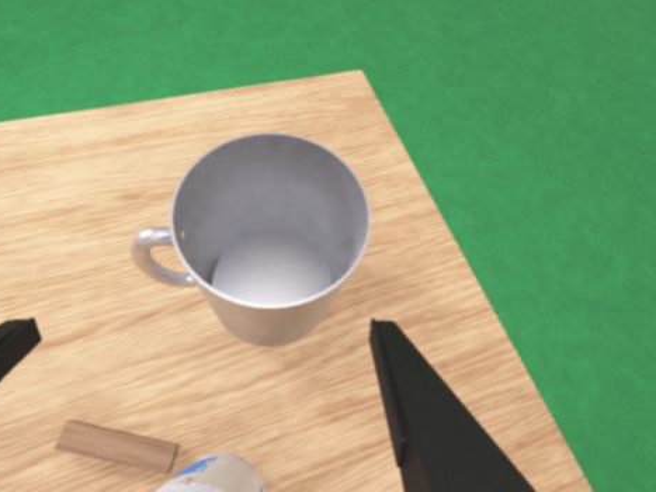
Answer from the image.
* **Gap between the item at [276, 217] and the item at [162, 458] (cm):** 7
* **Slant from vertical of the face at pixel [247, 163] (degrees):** 0
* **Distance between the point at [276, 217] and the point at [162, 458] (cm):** 17
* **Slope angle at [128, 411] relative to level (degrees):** 0
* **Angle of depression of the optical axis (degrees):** 65
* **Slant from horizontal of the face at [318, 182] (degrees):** 90
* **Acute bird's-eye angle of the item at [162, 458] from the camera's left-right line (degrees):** 11
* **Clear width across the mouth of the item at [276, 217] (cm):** 9
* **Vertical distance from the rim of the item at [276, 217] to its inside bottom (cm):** 11
